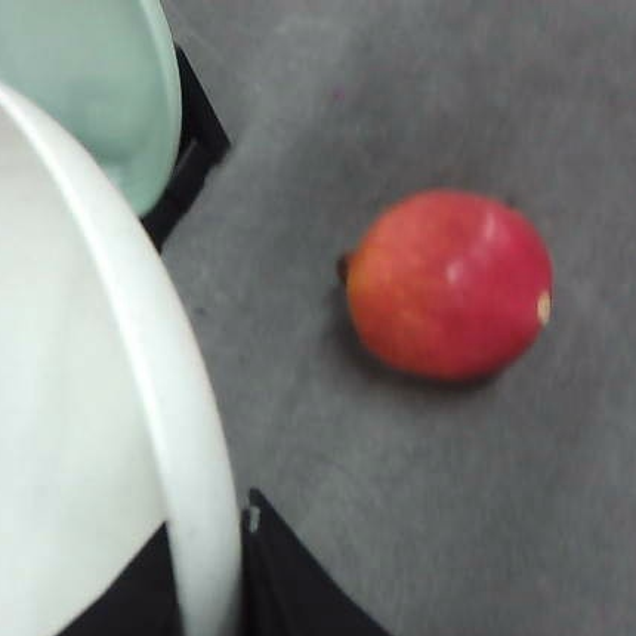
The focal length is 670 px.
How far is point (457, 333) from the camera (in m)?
0.263
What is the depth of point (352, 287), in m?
0.291
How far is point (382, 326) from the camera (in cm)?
27.9
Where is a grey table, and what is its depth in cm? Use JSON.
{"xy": [499, 562], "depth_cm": 26.6}
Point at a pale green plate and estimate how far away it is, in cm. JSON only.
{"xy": [77, 74], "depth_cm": 38.3}
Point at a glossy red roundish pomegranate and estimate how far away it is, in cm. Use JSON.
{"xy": [450, 284], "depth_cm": 25.8}
